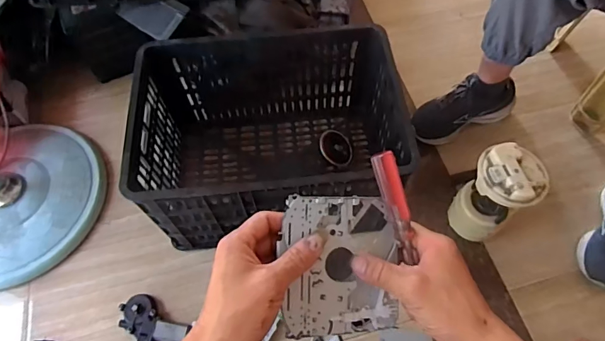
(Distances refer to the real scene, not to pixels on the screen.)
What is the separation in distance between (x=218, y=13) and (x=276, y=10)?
0.459ft

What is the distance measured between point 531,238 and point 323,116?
538 millimetres

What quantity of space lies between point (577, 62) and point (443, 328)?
1090 millimetres

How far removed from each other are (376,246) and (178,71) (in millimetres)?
655

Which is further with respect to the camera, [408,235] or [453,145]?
[453,145]

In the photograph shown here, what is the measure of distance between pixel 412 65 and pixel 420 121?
229 millimetres

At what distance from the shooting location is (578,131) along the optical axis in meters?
1.015

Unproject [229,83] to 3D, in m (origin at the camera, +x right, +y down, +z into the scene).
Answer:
(-0.166, -0.199, 0.955)

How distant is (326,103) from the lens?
101.8 centimetres

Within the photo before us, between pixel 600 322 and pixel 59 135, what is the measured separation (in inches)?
48.37

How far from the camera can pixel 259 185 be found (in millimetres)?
680

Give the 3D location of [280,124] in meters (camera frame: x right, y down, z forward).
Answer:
(-0.055, -0.114, 1.048)

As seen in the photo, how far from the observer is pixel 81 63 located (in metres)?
1.071

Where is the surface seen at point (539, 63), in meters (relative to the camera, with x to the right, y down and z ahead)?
(0.650, -0.293, 1.133)

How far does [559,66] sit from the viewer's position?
114.6 cm

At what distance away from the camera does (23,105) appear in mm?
1066

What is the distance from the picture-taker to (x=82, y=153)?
992 millimetres

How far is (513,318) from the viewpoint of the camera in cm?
83.1

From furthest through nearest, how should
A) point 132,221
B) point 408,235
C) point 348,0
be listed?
point 348,0, point 132,221, point 408,235

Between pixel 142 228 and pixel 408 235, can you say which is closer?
pixel 408 235

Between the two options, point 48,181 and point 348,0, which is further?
point 348,0

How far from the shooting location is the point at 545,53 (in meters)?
1.132

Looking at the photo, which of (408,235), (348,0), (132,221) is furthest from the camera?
(348,0)
